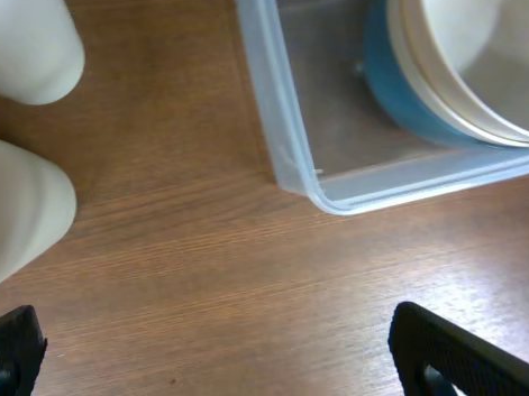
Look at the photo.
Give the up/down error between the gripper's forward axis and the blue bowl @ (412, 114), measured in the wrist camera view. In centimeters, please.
Up by 1.5 centimeters
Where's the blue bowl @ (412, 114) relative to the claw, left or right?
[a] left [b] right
b
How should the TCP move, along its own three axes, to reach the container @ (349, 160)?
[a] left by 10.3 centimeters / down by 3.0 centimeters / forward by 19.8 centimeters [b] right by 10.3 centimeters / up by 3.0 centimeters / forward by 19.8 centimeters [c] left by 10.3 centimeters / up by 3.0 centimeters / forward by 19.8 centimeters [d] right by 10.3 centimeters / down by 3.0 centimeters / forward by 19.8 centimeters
d
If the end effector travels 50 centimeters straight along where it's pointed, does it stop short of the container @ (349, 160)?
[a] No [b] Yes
a
